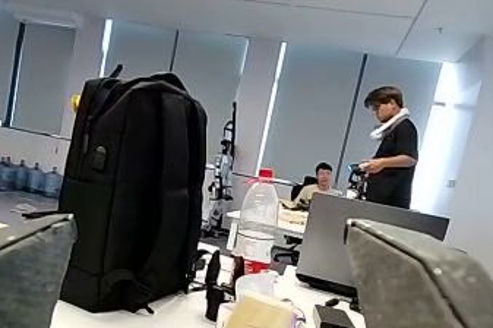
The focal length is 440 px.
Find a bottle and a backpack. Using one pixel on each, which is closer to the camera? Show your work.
Bottle: pixel (261, 201), depth ≈ 93.0 cm
Backpack: pixel (135, 167), depth ≈ 75.1 cm
Comparison: 75.1 < 93.0
Closer to the camera: backpack
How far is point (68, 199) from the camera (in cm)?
78.0
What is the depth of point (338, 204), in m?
1.187
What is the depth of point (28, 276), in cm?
7.9
